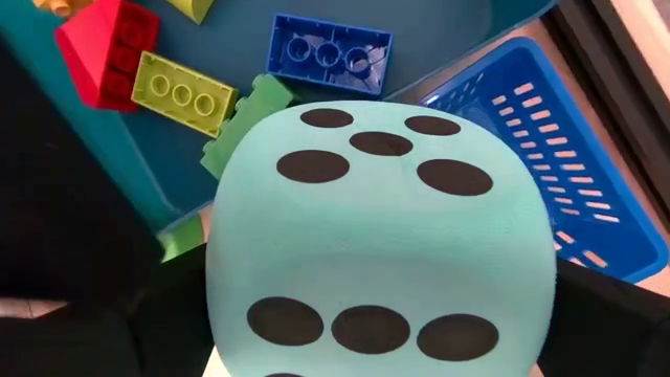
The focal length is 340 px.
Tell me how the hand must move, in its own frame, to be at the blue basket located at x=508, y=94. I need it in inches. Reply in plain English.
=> 2.9 inches to the right, 1.6 inches up and 3.0 inches forward in the hand's frame.
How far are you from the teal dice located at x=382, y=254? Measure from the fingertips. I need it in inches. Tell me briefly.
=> 1.6 inches.
